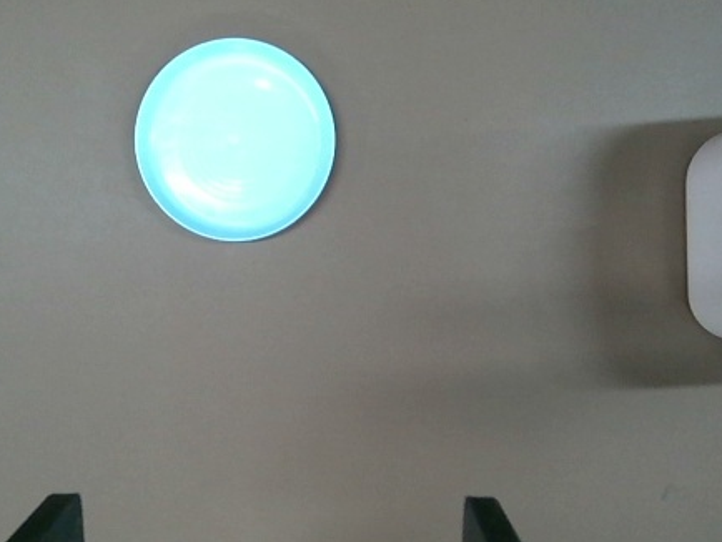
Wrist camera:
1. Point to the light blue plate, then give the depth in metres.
(235,138), 0.60 m
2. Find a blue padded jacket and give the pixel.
no blue padded jacket in view
